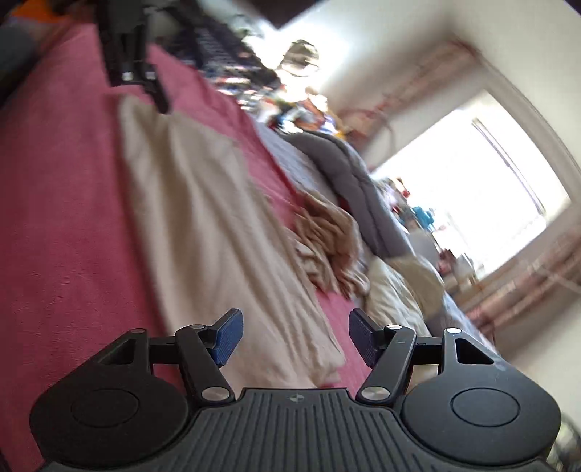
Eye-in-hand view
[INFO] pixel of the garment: (203,218)
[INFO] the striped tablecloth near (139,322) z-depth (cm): No striped tablecloth in this image
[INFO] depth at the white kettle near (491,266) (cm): Can't see any white kettle
